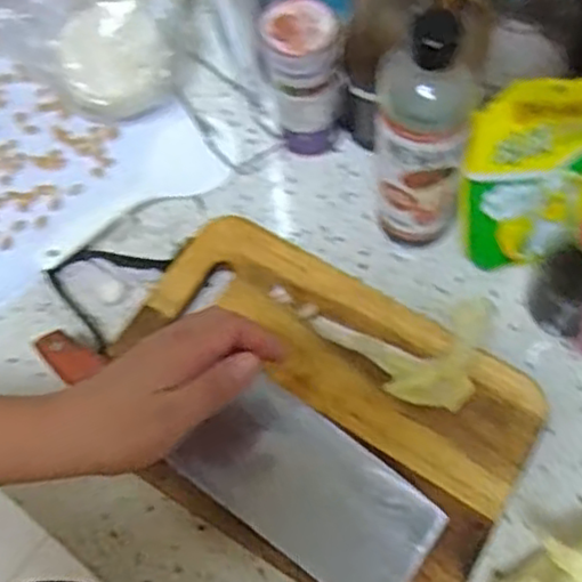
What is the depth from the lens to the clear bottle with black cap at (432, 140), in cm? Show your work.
Edges: (431, 7), (422, 245)
True size across the view ~ 16.4 cm
Apparent size = sqrt((431 - 422)**2 + (245 - 7)**2) = 238 px
Focal length ~ 760 px
Depth = focal length * true size / apparent size = 760 * 16.4 / 238 = 52.4 cm
